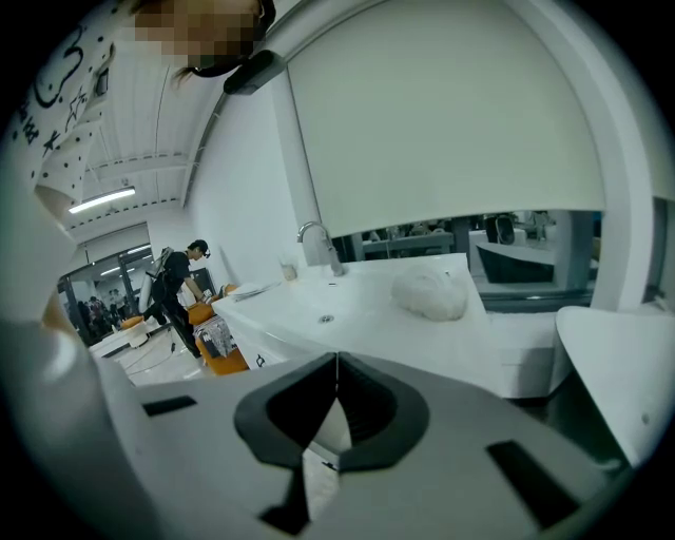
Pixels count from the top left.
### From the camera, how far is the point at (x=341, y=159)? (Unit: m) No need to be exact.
0.77 m

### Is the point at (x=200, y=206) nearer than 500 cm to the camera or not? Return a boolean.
true

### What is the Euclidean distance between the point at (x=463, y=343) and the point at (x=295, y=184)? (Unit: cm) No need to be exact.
99 cm

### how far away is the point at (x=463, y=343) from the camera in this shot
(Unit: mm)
181 mm

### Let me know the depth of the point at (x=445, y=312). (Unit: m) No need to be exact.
0.25 m

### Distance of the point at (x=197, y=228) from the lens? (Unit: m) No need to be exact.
2.37 m

